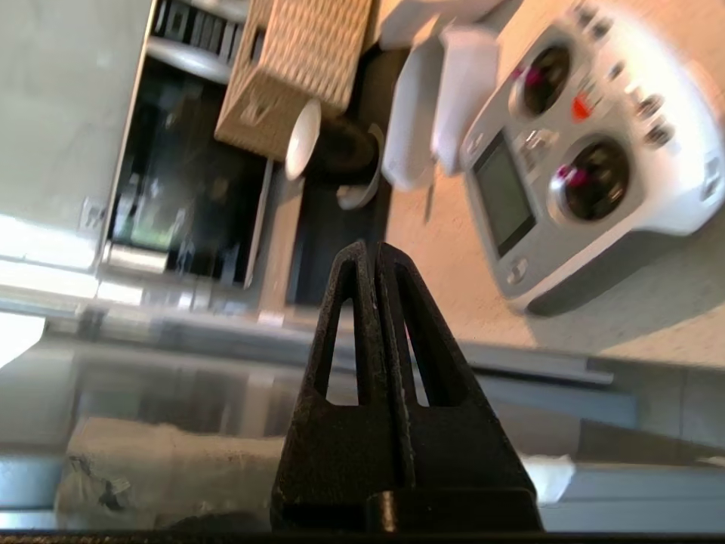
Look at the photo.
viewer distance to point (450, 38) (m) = 0.46
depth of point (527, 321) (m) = 0.39
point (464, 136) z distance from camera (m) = 0.43
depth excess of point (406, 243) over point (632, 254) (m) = 0.22
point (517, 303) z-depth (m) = 0.35
